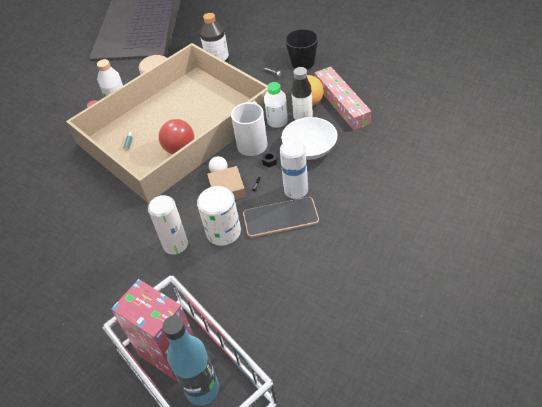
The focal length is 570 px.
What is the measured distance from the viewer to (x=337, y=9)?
1715 mm

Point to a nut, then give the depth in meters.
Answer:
(269, 156), 1.334 meters

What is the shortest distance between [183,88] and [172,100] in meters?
0.051

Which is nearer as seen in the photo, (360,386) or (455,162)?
(360,386)

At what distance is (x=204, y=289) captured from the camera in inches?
44.29

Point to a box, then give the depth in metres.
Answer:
(344, 99), 1.388 metres

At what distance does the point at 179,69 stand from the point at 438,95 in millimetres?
683

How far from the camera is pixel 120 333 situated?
1080 millimetres

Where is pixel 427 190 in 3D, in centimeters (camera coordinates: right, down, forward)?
(33.8, -2.7, 123.4)

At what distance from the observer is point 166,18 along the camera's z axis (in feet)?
5.728

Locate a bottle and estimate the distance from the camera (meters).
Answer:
(276, 106), 1.355 meters

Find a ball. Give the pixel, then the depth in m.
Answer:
(217,164), 1.289 m

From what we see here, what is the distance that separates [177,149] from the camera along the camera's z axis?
132.7 centimetres

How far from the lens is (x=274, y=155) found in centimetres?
132.1

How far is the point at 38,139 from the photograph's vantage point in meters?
1.460

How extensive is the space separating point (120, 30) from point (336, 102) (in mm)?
748

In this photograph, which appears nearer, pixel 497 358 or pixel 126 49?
pixel 497 358

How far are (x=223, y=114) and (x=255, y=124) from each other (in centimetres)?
19.5

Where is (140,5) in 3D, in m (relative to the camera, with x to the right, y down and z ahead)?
(-0.412, -0.624, 1.809)

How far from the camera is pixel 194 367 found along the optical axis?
0.873 m
